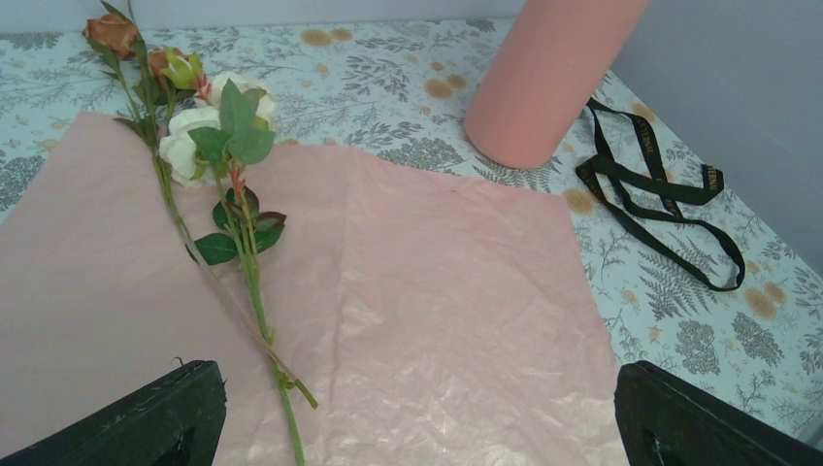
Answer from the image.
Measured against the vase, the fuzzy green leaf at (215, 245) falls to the left in the image.
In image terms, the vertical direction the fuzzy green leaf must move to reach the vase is up.
